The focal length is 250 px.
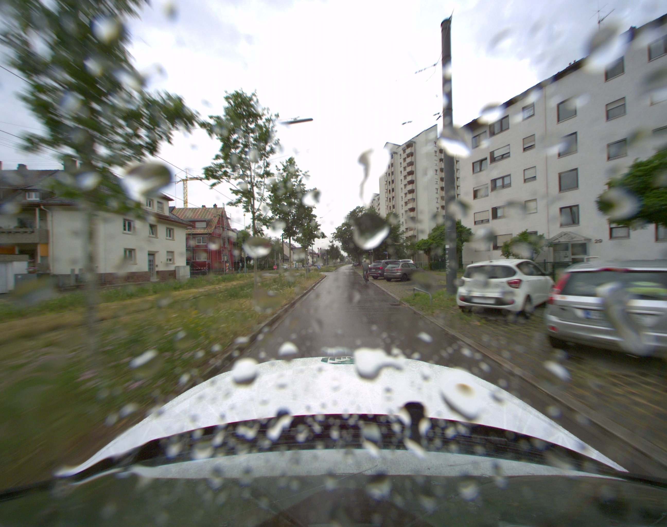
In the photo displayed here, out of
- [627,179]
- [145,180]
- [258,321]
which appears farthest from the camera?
[627,179]

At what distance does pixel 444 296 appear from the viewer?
926 centimetres

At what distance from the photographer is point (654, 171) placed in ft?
24.7

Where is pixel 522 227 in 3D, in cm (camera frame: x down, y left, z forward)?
(-306, -1647, 2229)

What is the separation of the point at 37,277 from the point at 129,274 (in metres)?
6.53

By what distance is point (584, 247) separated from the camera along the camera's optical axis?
61.4 feet

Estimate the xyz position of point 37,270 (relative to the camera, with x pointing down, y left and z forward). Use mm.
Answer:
(549, 21150, 17574)

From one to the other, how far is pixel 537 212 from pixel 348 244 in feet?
144

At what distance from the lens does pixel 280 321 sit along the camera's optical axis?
260 inches

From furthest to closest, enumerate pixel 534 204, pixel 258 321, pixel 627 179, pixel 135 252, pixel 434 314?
pixel 135 252 → pixel 534 204 → pixel 627 179 → pixel 434 314 → pixel 258 321

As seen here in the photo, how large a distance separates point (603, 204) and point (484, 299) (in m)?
6.62

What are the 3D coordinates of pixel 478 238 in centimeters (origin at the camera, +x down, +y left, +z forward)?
(-244, -1512, 2682)

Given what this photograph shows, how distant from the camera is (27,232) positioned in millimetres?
20030

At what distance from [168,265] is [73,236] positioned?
28.5ft

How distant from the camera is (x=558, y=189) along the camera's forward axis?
19.9 m

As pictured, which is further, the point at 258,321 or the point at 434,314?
the point at 434,314

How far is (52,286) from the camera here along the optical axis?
707 inches

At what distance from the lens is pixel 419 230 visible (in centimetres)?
7165

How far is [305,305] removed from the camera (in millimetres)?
8887

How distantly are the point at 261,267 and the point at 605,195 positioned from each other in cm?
6960

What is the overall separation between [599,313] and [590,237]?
69.5ft

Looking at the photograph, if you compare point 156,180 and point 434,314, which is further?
point 434,314

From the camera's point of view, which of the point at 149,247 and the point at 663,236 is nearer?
the point at 663,236
